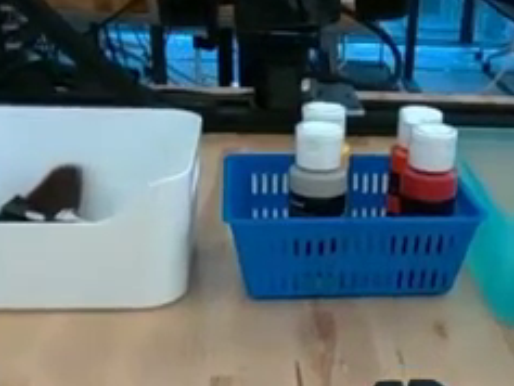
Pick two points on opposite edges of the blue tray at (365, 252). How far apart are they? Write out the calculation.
Physical size ≈ 14.1 cm
Edges: (230, 226), (478, 226)
Apparent size = 478 - 230 = 248 px
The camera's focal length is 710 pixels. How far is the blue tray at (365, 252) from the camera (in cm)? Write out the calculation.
Depth = focal length * physical size / apparent size = 710 * 14.1 / 248 = 40.4 cm
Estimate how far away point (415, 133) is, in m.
0.404
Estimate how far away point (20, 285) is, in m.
0.392
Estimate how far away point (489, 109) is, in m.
0.777
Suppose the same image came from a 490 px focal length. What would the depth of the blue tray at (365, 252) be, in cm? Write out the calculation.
Depth = focal length * physical size / apparent size = 490 * 14.1 / 248 = 27.9 cm
